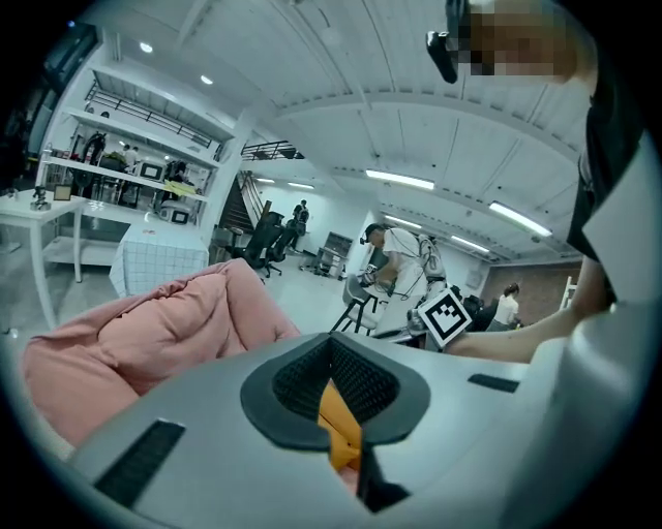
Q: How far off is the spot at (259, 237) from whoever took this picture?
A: The spot at (259, 237) sits about 1.85 m away.
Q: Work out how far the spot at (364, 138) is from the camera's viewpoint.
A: Looks like 2.15 m.
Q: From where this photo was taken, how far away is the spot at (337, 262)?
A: I'd estimate 4.38 m.
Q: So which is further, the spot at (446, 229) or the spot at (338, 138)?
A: The spot at (446, 229), by depth.
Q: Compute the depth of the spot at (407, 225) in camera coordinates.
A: I'd estimate 4.30 m.
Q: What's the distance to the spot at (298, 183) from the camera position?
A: That's 4.65 m.
